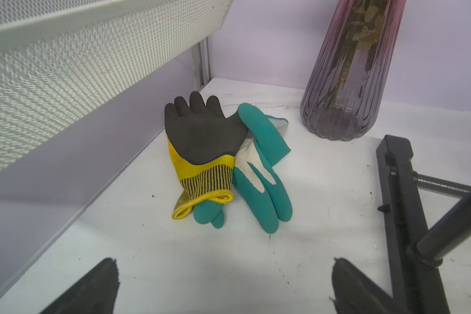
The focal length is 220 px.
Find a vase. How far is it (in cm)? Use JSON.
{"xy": [339, 106], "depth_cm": 28.1}
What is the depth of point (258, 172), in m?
0.235
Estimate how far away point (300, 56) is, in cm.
42.4
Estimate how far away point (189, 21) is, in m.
0.182
